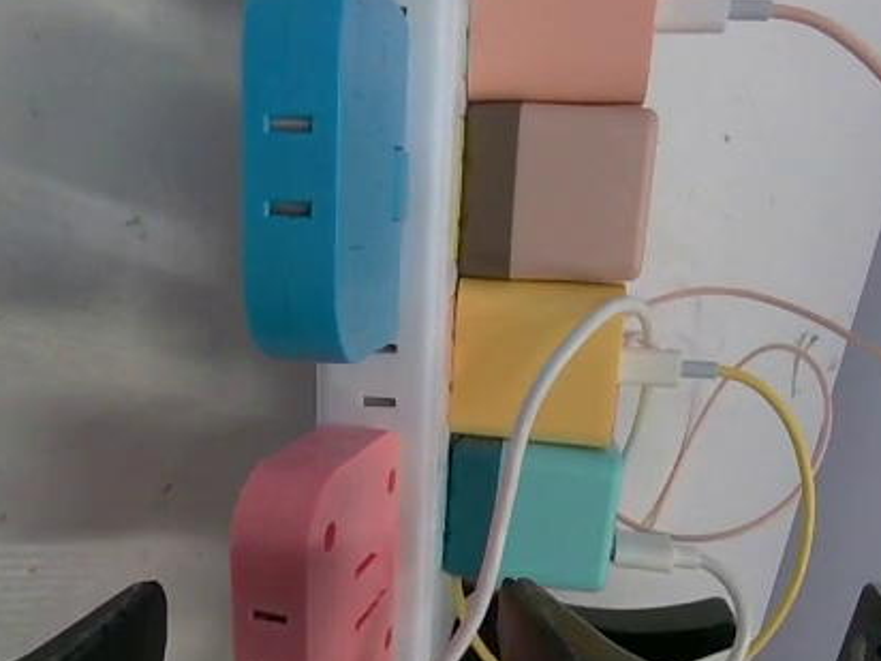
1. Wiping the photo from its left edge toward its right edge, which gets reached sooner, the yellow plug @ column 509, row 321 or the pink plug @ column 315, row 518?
the pink plug
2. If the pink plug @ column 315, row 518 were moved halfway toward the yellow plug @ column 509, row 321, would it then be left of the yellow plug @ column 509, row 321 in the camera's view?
yes
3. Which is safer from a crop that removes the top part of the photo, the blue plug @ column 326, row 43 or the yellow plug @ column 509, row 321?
the yellow plug
